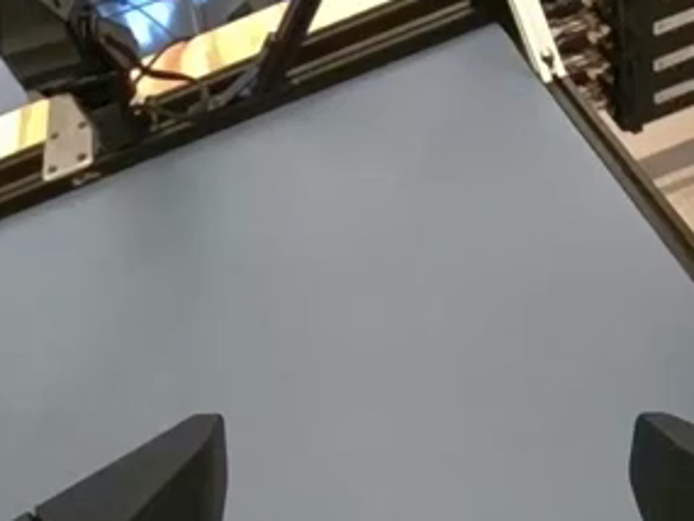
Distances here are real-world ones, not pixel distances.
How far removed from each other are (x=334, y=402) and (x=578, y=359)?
157 mm

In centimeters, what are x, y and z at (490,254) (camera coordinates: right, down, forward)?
(10.2, -0.4, 55.9)

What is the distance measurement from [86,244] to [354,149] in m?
0.254

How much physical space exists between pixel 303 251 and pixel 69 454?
0.227m

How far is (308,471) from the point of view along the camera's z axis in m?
0.484

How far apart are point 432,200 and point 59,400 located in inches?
12.65

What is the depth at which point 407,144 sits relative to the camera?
668 mm

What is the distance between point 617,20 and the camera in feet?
2.548

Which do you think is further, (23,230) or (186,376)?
(23,230)

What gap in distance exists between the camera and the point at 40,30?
646mm

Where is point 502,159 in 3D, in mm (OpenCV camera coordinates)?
(122, -78, 622)

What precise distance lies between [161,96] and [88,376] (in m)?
0.315

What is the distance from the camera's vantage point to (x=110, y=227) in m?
0.714

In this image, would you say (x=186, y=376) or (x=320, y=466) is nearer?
(x=320, y=466)

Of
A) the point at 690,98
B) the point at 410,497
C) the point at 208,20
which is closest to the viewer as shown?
the point at 410,497

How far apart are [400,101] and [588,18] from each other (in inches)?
8.88

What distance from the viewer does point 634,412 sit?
1.459 ft

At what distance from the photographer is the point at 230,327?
1.928ft

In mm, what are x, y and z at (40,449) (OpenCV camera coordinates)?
(-221, 136, 561)

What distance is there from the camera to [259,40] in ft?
2.755

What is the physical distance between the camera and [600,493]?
0.420 m

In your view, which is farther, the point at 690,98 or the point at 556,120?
the point at 690,98

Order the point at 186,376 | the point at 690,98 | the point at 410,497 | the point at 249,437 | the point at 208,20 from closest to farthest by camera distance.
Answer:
the point at 410,497, the point at 249,437, the point at 186,376, the point at 690,98, the point at 208,20
